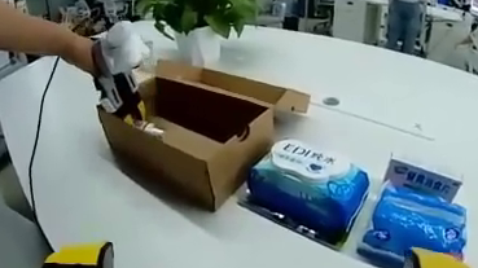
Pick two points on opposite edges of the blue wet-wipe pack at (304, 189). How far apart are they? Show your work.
Physical span ≈ 10.2 cm
Opposite edges: (289, 221), (324, 151)
Span in pixels = √((324 − 289)² + (221 − 151)²) = 78 px
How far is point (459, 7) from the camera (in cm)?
384.4
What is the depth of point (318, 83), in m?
0.710
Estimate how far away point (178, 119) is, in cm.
55.3
